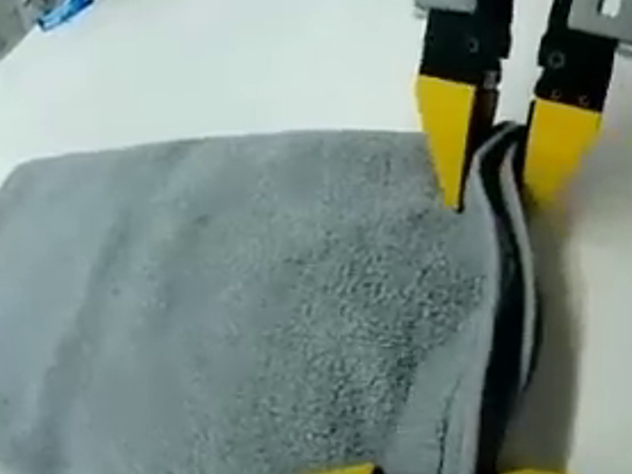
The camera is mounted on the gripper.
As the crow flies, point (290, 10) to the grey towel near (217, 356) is 295 mm.
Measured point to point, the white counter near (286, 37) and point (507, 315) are 270 mm apart.
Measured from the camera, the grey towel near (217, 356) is 159 mm away.
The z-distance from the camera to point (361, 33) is 293 mm.
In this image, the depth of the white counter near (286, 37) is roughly 326 mm.
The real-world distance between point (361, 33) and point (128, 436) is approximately 260 mm.
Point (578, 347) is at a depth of 129 mm.
